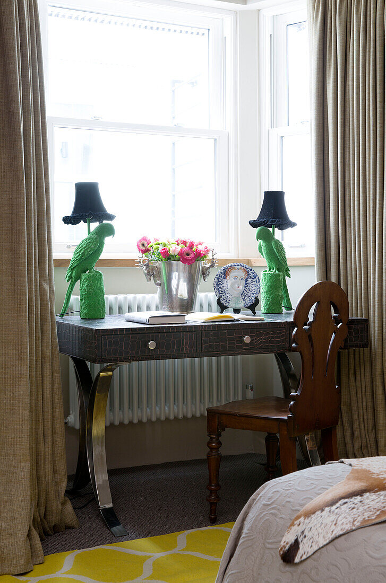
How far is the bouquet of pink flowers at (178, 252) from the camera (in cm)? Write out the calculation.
Edges: (136, 244), (211, 251)
True size ≈ 31.4 cm
Apparent size = √((211 − 136)² + (251 − 244)²) = 75 px
Focal length ≈ 570 px
Depth = focal length × true size / apparent size = 570 × 31.4 / 75 = 238.6 cm
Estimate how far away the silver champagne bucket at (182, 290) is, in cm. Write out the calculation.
Edges: (179, 261), (179, 313)
True size ≈ 21.6 cm
Apparent size = 313 − 261 = 52 px
Depth = focal length × true size / apparent size = 570 × 21.6 / 52 = 236.8 cm
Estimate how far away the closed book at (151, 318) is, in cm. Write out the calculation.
Edges: (124, 317), (185, 317)
True size ≈ 22.4 cm
Apparent size = 185 − 124 = 61 px
Depth = focal length × true size / apparent size = 570 × 22.4 / 61 = 209.3 cm
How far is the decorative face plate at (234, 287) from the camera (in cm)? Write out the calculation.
Edges: (236, 263), (236, 309)
True size ≈ 20.7 cm
Apparent size = 309 − 263 = 46 px
Depth = focal length × true size / apparent size = 570 × 20.7 / 46 = 256.5 cm
